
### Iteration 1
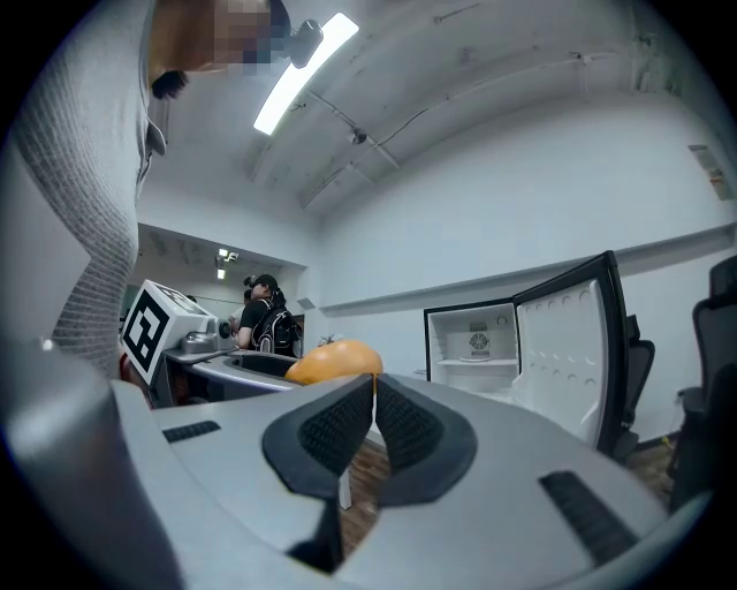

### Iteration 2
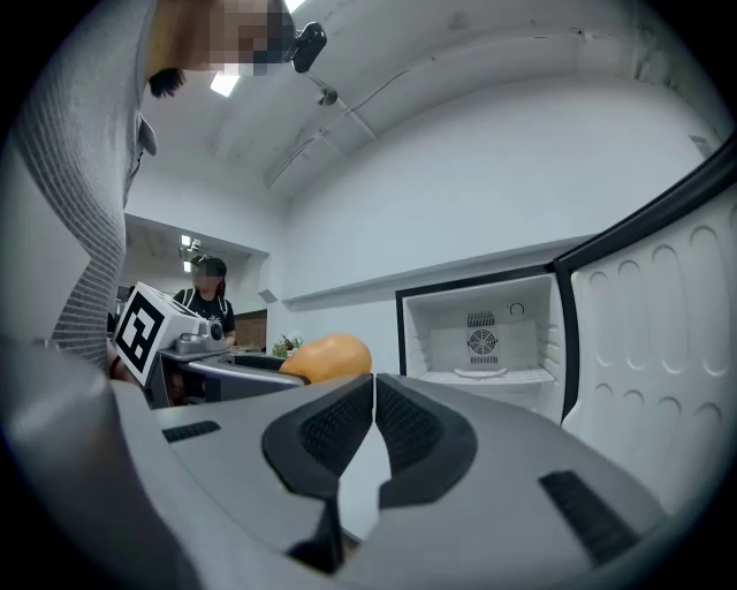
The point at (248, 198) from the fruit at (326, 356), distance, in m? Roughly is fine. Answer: 2.8 m.
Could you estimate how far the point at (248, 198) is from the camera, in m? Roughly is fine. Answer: 1.9 m.
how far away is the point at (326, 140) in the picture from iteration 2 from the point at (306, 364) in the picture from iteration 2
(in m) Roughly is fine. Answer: 2.3 m.
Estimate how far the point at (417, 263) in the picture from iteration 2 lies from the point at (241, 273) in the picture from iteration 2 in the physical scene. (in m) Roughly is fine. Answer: 3.8 m.
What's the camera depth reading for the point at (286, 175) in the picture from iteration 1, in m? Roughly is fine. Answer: 2.2 m.
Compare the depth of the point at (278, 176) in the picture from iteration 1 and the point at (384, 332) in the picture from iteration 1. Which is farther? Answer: The point at (278, 176) in the picture from iteration 1.
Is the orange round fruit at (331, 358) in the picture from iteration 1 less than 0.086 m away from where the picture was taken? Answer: No.
